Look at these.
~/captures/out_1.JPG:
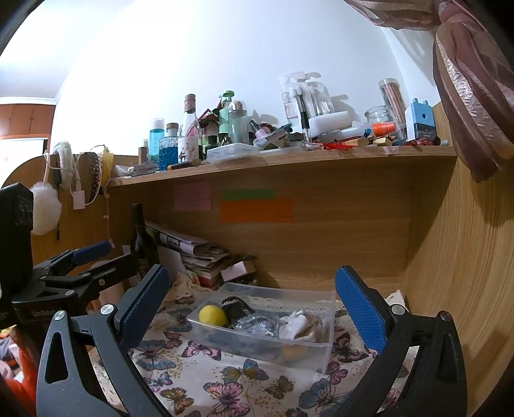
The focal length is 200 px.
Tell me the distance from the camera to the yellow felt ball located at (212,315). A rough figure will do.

approx. 0.30 metres

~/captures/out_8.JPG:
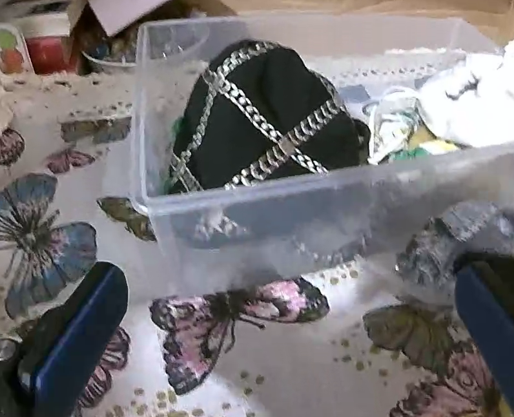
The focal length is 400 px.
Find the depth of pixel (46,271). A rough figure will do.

approx. 0.18 metres

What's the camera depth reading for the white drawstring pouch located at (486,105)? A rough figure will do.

approx. 0.17 metres

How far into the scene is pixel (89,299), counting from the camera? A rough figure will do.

approx. 0.08 metres

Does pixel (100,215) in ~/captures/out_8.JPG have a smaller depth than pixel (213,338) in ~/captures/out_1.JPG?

yes

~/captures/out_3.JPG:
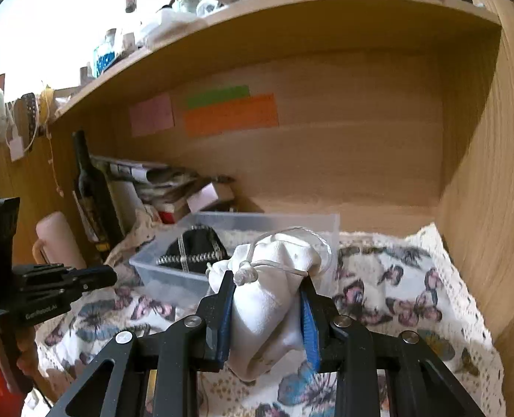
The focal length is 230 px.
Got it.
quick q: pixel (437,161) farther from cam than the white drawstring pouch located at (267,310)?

yes

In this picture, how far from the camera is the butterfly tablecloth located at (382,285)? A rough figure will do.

approx. 0.24 metres

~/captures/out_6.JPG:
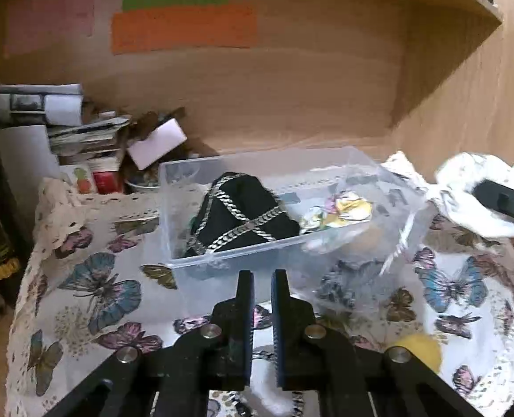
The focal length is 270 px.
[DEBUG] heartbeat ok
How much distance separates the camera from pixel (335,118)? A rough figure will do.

approx. 0.46 metres

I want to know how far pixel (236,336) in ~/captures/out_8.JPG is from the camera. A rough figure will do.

approx. 0.17 metres

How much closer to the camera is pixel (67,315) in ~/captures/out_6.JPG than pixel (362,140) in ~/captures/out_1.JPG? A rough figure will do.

0.04 metres

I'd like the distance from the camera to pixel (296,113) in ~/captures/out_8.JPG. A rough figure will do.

approx. 0.18 metres

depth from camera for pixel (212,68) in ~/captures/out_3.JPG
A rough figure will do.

approx. 0.34 metres

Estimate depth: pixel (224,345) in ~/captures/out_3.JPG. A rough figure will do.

approx. 0.07 metres

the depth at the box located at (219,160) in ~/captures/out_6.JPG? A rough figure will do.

approx. 0.32 metres

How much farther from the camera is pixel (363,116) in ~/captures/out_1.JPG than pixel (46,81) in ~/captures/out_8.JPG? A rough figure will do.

0.22 metres

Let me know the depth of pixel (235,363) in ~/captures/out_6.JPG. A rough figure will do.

approx. 0.07 metres

